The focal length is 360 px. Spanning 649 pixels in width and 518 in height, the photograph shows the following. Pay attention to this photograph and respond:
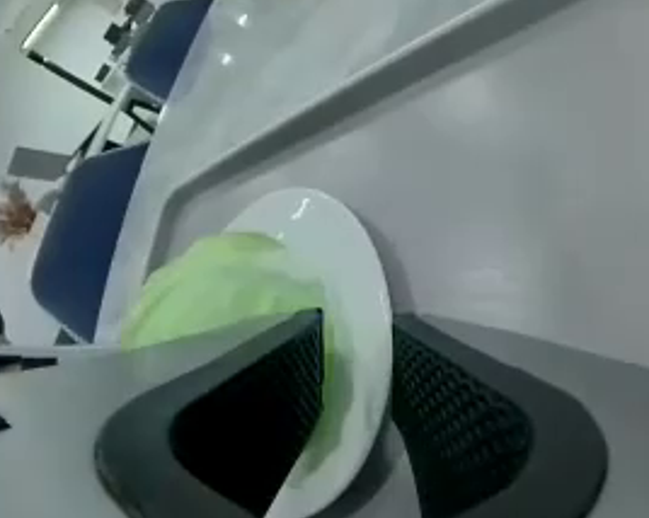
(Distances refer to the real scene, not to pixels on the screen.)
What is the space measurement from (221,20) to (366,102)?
554mm

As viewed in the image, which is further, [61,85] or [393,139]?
[61,85]

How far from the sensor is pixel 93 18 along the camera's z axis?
5.032 m

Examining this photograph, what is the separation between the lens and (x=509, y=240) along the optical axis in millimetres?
111

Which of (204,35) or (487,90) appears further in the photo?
(204,35)

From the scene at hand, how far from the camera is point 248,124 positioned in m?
0.325

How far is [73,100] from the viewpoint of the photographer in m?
5.076

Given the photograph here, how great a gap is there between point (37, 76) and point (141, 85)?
6247 mm

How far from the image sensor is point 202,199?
0.306 metres

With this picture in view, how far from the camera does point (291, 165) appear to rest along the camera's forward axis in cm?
22.4

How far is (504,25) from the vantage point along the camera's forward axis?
129 mm

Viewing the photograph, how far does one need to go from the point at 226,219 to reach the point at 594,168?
0.752 feet

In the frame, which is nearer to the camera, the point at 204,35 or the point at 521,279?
the point at 521,279

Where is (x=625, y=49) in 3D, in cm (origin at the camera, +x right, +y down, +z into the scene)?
(10.5, -6.5, 8.8)

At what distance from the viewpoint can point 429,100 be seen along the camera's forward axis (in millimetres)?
156

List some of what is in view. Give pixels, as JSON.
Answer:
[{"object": "plate", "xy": [357, 298]}, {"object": "cabbage", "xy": [216, 289]}]

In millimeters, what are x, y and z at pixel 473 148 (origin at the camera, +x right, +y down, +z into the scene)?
(58, -40, 130)

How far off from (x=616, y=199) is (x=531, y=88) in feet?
0.189
